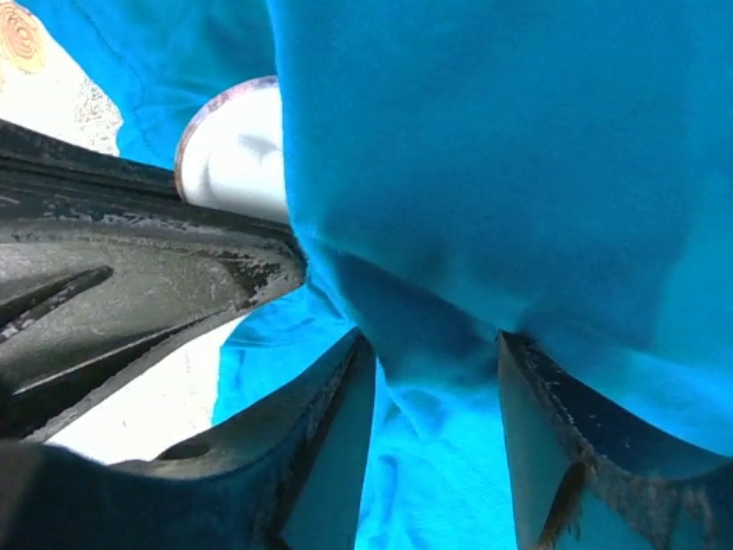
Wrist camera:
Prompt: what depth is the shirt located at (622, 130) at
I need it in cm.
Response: roughly 12.2 centimetres

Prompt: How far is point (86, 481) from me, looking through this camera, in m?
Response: roughly 0.039 metres

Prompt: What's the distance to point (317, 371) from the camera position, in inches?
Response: roughly 4.4 inches

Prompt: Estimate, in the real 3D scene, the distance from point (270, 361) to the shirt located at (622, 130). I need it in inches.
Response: roughly 6.9 inches

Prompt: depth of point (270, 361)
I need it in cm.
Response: roughly 25.4 centimetres

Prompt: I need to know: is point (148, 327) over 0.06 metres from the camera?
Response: yes

